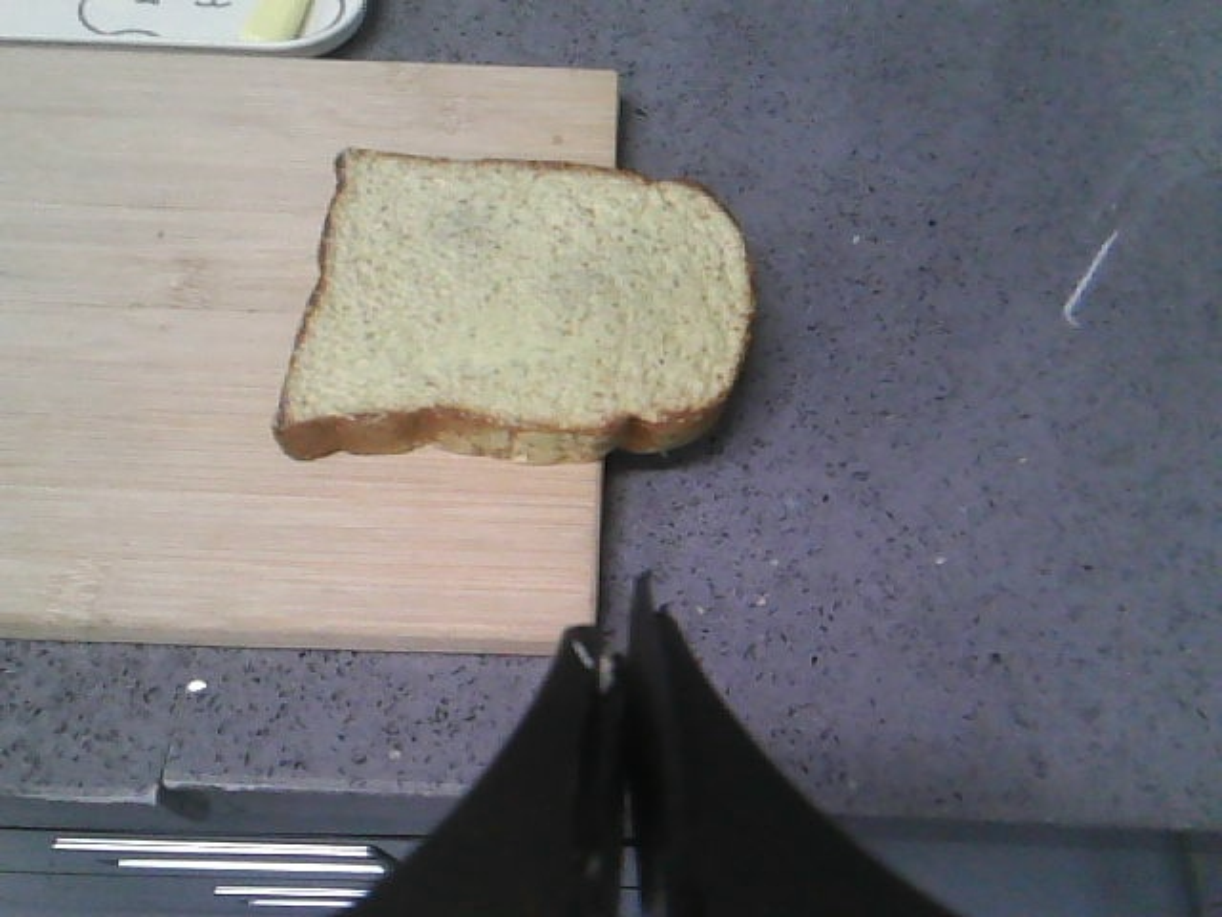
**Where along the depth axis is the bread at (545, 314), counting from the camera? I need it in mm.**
297mm

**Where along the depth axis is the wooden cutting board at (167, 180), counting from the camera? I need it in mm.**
346mm

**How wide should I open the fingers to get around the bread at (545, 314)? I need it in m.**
0.138m

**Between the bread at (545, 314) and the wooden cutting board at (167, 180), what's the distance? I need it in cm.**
15.9cm

